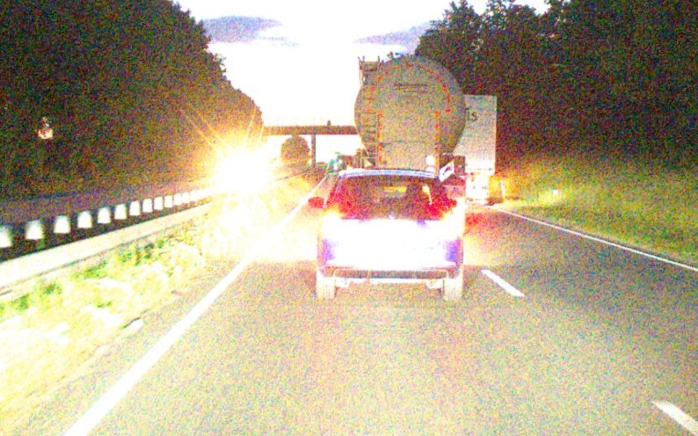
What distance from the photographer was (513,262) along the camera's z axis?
22.8m

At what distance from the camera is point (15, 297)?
1058 cm

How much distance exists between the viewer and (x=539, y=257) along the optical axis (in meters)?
24.3

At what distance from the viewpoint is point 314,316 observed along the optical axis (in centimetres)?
1432

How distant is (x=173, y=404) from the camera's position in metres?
9.12

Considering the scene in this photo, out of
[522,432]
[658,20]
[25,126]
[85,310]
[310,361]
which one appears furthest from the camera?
[25,126]

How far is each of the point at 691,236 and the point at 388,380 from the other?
19.8 m

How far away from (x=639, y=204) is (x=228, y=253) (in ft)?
63.1

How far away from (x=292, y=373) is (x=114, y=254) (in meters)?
3.94

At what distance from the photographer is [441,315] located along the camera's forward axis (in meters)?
14.7

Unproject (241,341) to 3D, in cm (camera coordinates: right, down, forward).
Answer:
(-92, 101, 1226)

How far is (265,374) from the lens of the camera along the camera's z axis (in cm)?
1047

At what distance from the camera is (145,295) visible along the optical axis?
47.0 feet

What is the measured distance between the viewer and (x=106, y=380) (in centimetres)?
997

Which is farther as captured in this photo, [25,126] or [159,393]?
[25,126]

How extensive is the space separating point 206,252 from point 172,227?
120 cm

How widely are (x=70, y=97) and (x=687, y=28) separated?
121 feet

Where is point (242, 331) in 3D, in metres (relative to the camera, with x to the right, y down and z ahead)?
(-0.98, 0.99, 13.04)

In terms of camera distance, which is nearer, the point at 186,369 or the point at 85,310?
the point at 186,369

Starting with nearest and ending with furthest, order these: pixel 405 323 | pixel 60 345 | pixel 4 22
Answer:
1. pixel 60 345
2. pixel 405 323
3. pixel 4 22

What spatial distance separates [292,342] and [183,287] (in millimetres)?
5048

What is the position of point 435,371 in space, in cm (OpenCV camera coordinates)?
(64, 109, 1062)

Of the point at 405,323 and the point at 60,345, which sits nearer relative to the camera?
the point at 60,345
